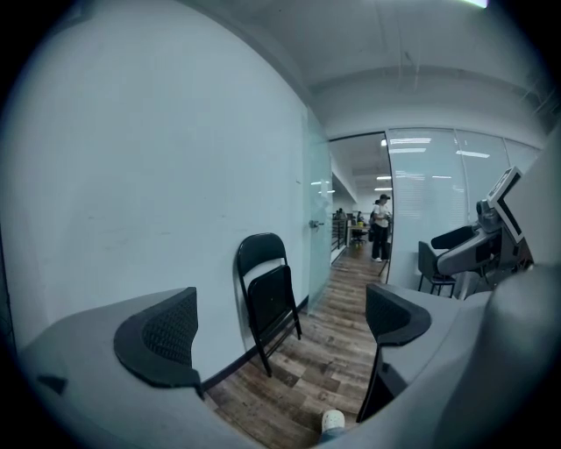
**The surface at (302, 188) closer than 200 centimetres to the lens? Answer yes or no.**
yes

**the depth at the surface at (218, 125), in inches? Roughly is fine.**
22 inches

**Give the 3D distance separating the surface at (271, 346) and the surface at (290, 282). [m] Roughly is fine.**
0.60 metres

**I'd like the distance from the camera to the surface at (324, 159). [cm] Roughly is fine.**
169 centimetres

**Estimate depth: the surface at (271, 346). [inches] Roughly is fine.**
34 inches

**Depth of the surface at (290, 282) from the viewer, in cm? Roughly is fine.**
97 centimetres

